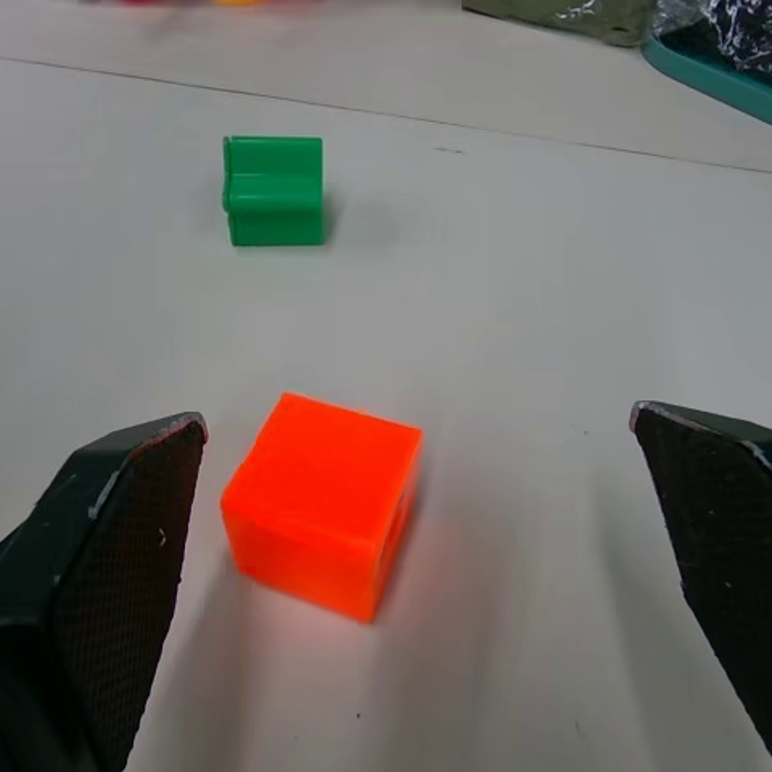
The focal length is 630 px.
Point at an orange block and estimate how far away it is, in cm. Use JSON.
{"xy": [325, 504], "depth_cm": 10.6}
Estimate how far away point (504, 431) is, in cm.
15.1
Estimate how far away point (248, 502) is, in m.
0.106
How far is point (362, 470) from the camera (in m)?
0.111
